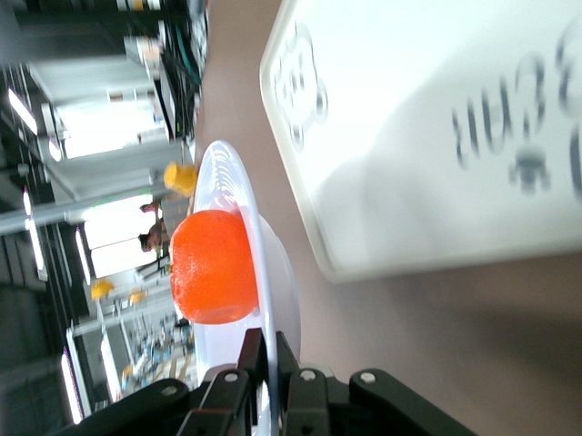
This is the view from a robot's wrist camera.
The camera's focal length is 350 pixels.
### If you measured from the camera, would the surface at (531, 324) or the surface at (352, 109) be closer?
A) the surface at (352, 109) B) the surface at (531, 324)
B)

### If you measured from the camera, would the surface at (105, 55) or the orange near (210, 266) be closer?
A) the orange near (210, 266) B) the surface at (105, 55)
A)

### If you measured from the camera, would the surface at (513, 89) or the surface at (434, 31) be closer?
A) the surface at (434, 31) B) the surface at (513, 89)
B)

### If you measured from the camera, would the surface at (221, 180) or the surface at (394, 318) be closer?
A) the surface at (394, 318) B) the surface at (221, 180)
B)

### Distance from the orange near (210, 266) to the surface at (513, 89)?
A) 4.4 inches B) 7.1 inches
B)

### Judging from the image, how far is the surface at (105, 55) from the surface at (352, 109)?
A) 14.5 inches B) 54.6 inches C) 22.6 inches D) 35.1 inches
D)

